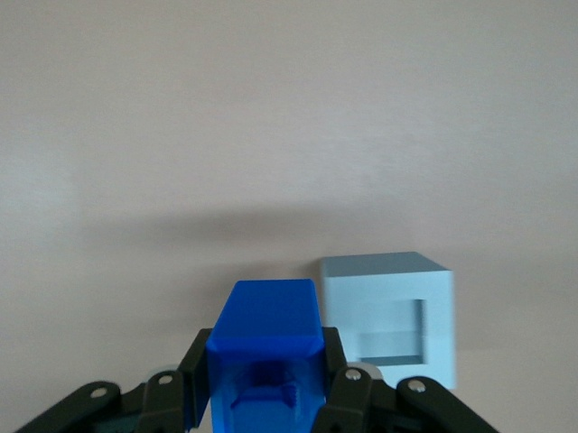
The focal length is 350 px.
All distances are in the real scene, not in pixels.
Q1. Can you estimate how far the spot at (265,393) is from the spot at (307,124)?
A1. 24.9 cm.

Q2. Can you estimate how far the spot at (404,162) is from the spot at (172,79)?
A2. 23.0 cm.

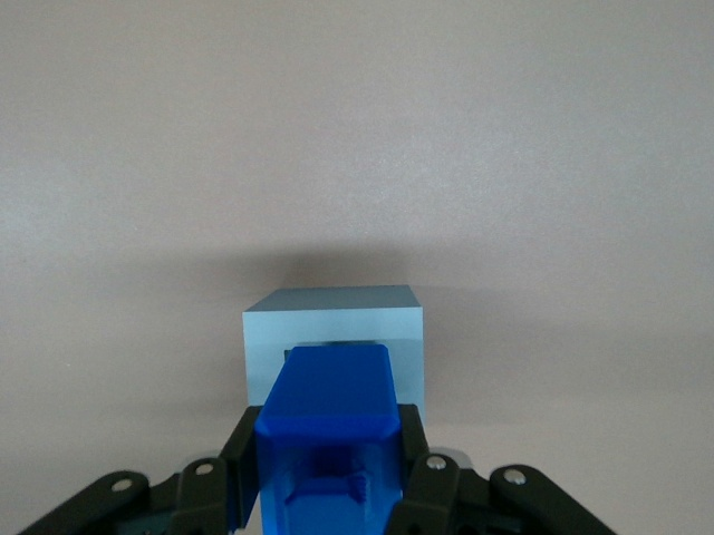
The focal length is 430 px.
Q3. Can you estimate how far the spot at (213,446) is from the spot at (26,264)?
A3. 18.1 cm.

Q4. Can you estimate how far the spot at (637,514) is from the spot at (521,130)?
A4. 28.4 cm.

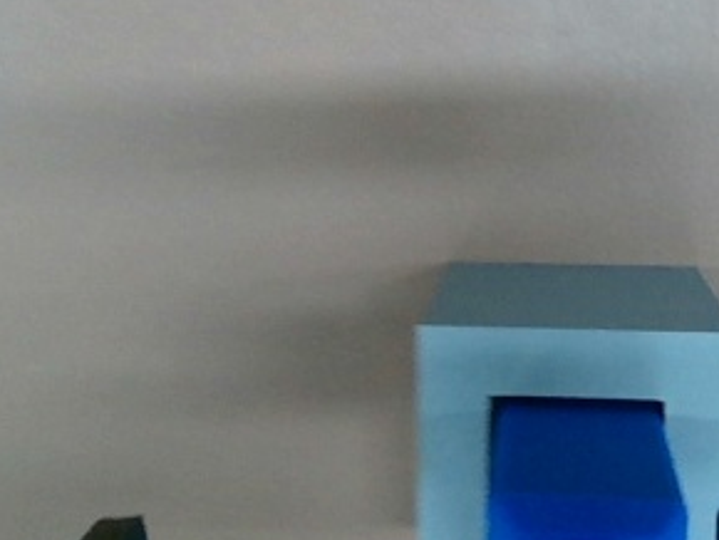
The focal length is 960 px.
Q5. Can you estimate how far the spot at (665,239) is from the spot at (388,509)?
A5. 14.7 cm.

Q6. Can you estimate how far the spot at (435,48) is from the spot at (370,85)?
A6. 2.7 cm.

